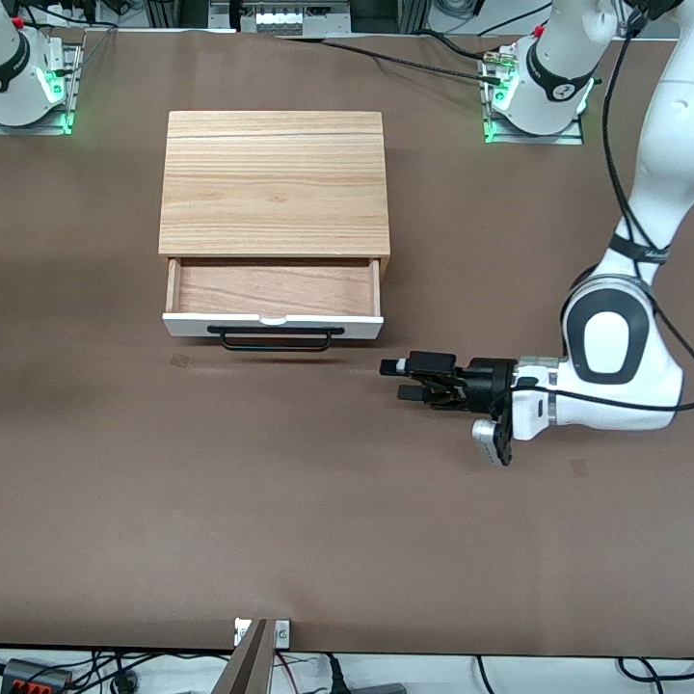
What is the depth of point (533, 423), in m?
0.73
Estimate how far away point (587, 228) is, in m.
1.19
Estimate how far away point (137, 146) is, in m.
1.26
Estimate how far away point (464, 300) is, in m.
1.15
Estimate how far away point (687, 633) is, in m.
0.97
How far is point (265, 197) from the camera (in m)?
0.97
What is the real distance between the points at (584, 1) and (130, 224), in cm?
84.4
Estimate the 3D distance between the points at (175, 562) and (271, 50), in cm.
102.8
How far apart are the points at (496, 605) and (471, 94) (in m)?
0.97
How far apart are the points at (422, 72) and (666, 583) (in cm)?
104.7
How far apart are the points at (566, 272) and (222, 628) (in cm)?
86.4
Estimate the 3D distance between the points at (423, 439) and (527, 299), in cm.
33.0
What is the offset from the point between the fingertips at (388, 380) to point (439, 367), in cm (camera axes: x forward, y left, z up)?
-9.8, -4.5, 2.1
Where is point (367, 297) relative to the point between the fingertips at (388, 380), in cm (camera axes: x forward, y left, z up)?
10.7, 1.4, 12.6
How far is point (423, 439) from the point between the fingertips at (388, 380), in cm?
22.4
